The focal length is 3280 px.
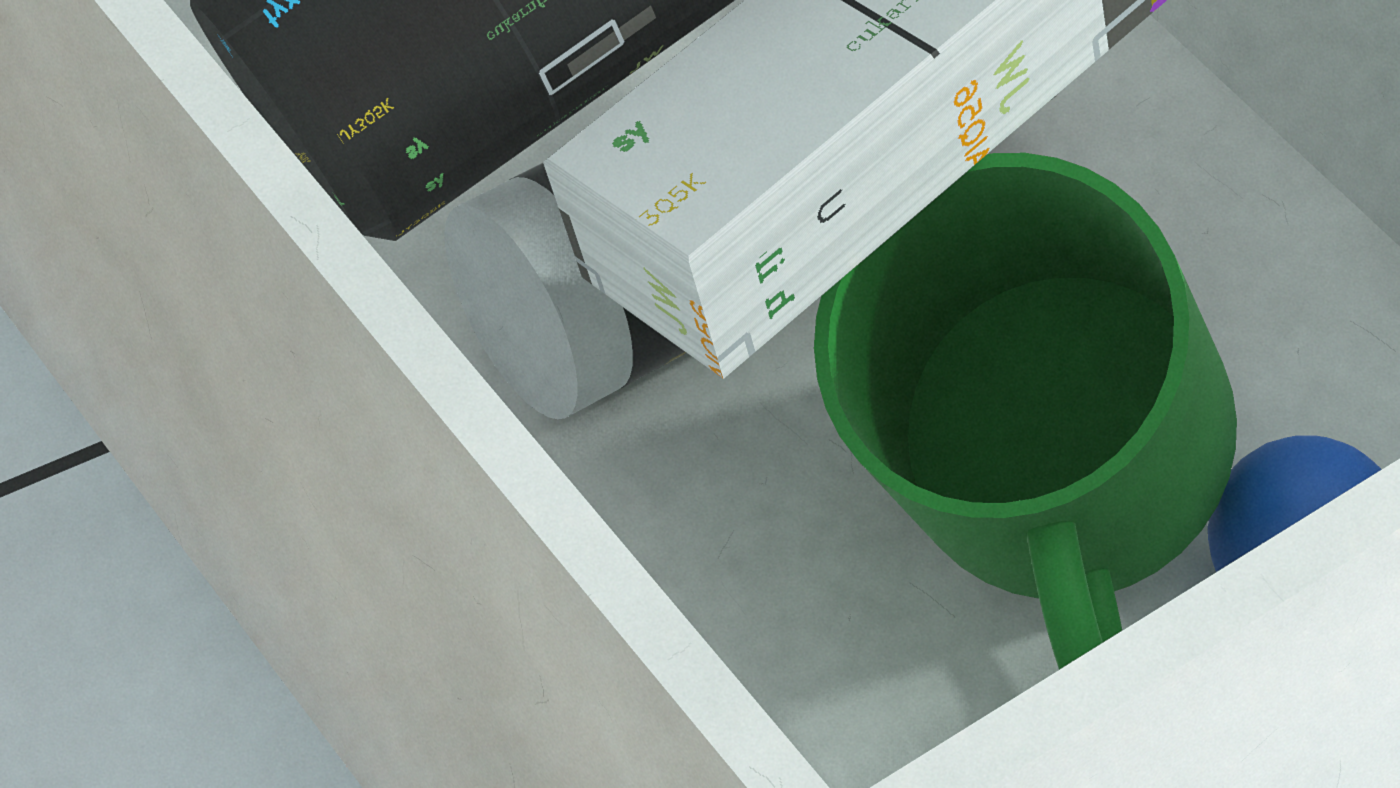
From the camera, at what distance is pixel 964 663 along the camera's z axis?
722 millimetres

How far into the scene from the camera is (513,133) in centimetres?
64.9

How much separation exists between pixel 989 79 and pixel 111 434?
222 millimetres

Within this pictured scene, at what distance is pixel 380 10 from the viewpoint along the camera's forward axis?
62.7cm

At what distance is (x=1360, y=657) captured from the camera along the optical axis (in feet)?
1.89

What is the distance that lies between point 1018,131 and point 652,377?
122 millimetres

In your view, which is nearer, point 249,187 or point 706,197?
point 249,187

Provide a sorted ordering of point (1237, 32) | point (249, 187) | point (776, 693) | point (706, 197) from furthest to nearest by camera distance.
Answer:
1. point (1237, 32)
2. point (776, 693)
3. point (706, 197)
4. point (249, 187)

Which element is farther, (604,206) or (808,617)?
(808,617)

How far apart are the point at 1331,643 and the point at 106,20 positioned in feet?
0.81

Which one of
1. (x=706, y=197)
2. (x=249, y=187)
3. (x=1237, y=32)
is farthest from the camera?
(x=1237, y=32)

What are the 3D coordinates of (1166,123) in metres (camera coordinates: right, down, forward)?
(0.117, -0.068, 0.822)

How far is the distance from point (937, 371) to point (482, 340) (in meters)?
0.11

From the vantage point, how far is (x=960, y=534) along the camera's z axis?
2.191ft

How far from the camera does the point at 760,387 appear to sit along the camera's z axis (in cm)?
76.6

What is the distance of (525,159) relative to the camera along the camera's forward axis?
805 millimetres

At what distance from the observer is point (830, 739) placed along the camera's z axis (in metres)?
0.71

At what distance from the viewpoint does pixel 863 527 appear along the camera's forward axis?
74.3 cm

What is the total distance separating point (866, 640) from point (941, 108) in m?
0.14

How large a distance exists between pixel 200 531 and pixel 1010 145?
0.758ft

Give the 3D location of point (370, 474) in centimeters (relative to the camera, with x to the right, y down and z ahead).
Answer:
(-6.0, 1.5, 59.4)

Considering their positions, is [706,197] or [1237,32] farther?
[1237,32]

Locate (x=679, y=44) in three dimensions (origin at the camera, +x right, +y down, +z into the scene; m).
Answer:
(-0.005, -0.089, 0.831)
